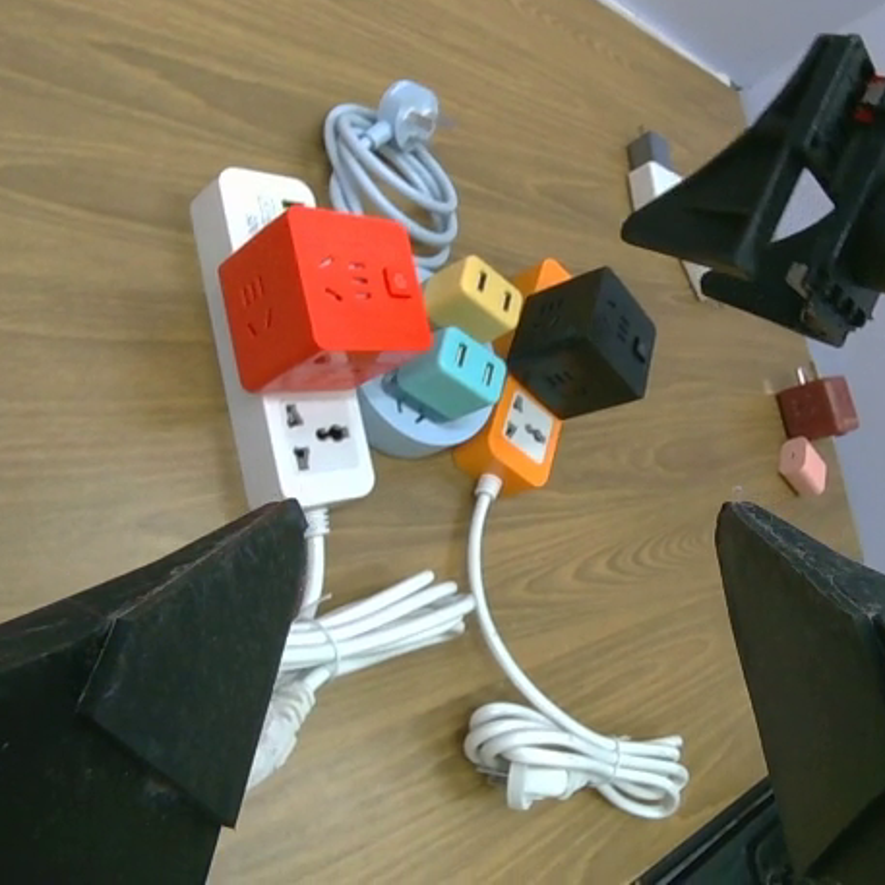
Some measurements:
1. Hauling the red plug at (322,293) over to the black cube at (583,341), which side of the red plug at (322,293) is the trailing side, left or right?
left
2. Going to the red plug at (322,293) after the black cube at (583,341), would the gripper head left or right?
left
